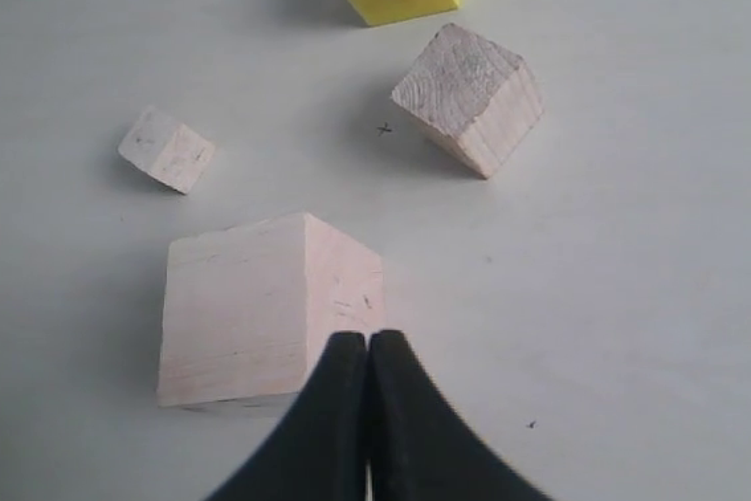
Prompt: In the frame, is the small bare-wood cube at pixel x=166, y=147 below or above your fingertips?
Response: In the frame, the small bare-wood cube at pixel x=166, y=147 is above the fingertips.

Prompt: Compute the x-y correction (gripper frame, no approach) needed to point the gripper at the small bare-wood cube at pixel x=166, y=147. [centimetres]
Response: It's 12.1 centimetres left and 4.2 centimetres down in the gripper's frame.

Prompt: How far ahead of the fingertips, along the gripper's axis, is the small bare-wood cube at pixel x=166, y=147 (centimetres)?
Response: About 30.3 centimetres along the axis.

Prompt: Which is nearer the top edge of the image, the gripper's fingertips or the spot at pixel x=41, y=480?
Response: The gripper's fingertips are nearer the top of the image than the spot at pixel x=41, y=480.

